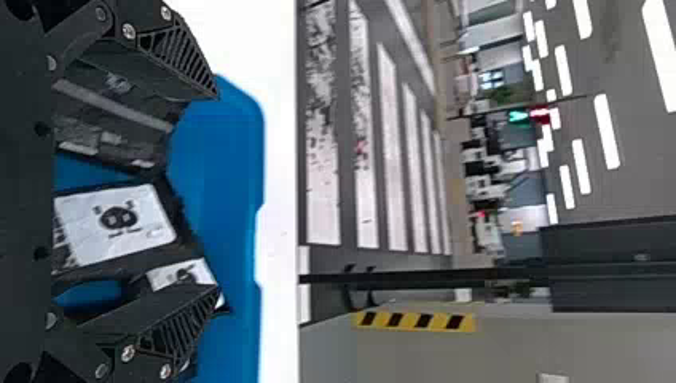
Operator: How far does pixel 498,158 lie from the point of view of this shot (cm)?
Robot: Its depth is about 640 cm.
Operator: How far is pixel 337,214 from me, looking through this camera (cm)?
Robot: I'd estimate 238 cm.
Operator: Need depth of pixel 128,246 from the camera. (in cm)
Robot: 25 cm.
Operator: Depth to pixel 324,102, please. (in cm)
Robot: Pixel 324,102 sits about 244 cm away.
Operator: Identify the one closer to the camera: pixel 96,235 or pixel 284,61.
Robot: Pixel 96,235 is in front.
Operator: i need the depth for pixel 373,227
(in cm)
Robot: Estimated at 297 cm.
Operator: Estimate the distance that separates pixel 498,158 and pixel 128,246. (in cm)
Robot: Best guess: 689 cm.
